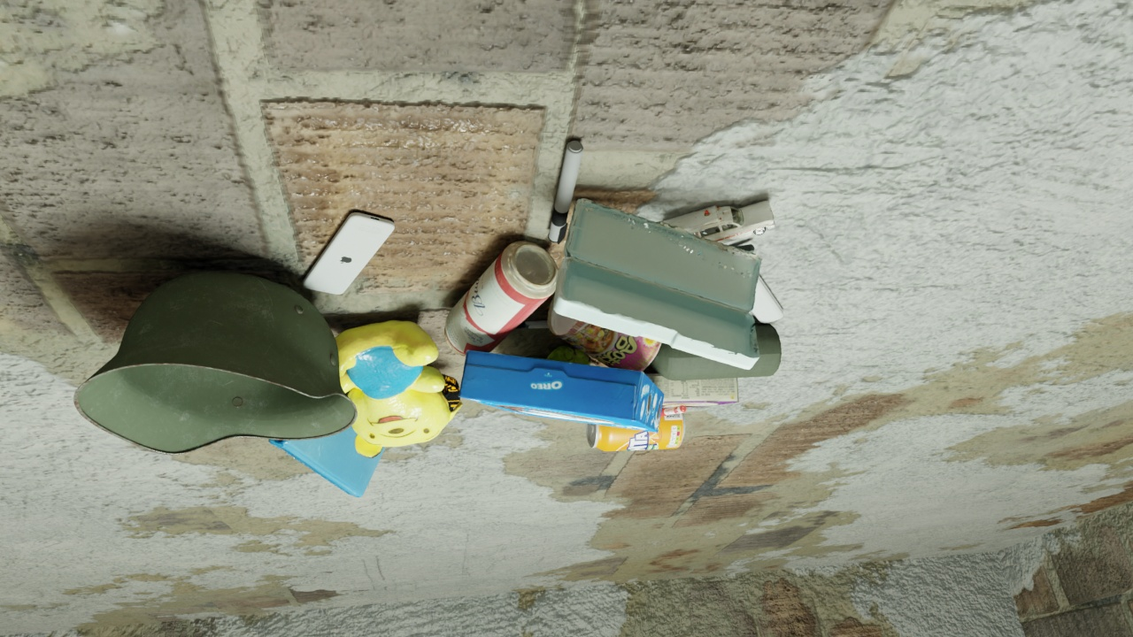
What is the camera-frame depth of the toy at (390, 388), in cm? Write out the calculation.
Opposite edges: (384, 321), (412, 445)
Real size across the line of sight ≈ 15.6 cm
Apparent size = √((412 − 384)² + (445 − 321)²) = 127 px
Focal length ≈ 810 px
Depth = focal length × real size ÷ apparent size = 810 × 15.6 ÷ 127 = 99.5 cm
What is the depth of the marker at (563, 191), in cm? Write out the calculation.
Opposite edges: (576, 137), (554, 244)
Real size across the line of sight ≈ 10.2 cm
Apparent size = √((576 − 554)² + (244 − 137)²) = 109 px
Depth = focal length × real size ÷ apparent size = 810 × 10.2 ÷ 109 = 75.8 cm
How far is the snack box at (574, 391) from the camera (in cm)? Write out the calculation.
Opposite edges: (462, 376), (663, 404)
Real size across the line of sight ≈ 23.8 cm
Apparent size = √((663 − 462)² + (404 − 376)²) = 203 px
Depth = focal length × real size ÷ apparent size = 810 × 23.8 ÷ 203 = 95.0 cm
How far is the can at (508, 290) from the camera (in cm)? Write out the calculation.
Opposite edges: (547, 251), (456, 349)
Real size across the line of sight ≈ 14.6 cm
Apparent size = √((547 − 456)² + (349 − 251)²) = 134 px
Depth = focal length × real size ÷ apparent size = 810 × 14.6 ÷ 134 = 88.3 cm
